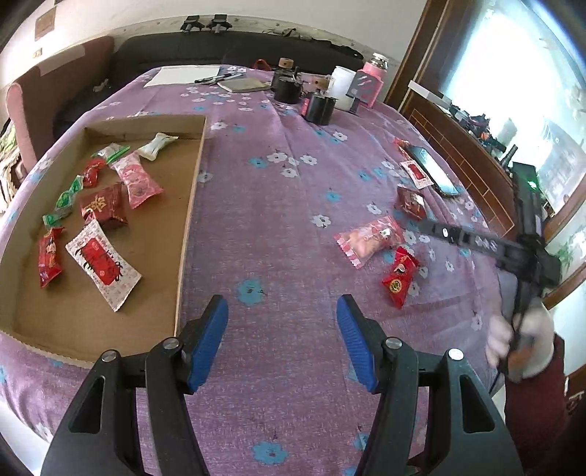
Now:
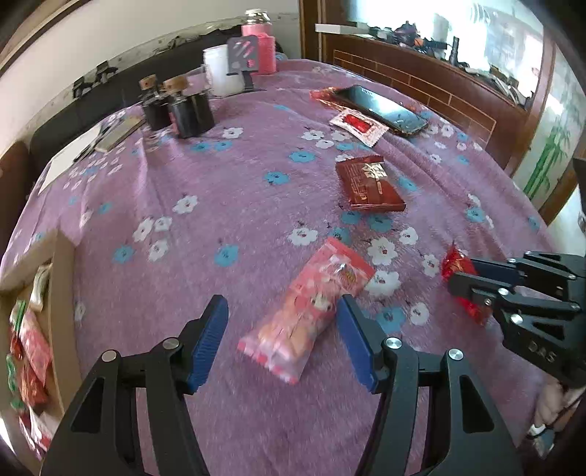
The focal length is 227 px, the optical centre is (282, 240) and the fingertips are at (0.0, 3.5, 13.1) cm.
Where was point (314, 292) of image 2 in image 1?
[380, 229]
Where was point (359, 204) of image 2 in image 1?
[406, 209]
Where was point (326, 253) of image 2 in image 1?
[386, 220]
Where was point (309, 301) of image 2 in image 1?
[378, 231]
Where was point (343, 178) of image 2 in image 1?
[400, 194]
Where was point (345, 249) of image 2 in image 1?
[394, 224]
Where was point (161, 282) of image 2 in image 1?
[290, 190]
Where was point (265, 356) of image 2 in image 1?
[348, 247]
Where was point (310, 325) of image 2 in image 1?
[377, 240]
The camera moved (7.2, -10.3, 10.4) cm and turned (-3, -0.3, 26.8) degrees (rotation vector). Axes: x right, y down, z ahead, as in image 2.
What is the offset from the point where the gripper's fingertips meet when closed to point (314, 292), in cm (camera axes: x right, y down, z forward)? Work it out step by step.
Same point in image 1: (380, 229)
Lens distortion: too large to triangulate
Depth by eye ≈ 12.9 cm
Right of the camera ≈ 1.9 cm
Down from the camera ≈ 3.1 cm
Offset = (right, down, depth) - fingertips = (1.9, 3.1, 12.9) - (0.0, 3.5, 13.1) = (1.9, -0.4, -0.2) cm
Between the fingers? yes
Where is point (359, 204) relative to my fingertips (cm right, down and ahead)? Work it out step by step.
Same point in image 1: (406, 209)
Lens distortion: too large to triangulate
Depth by eye ≈ 17.1 cm
Right of the camera ≈ 6.1 cm
Down from the camera ≈ -2.8 cm
Offset = (right, down, depth) - fingertips = (6.1, -2.8, 17.1) - (0.0, 3.5, 13.1) = (6.1, -6.3, 4.0) cm
Between the fingers? no
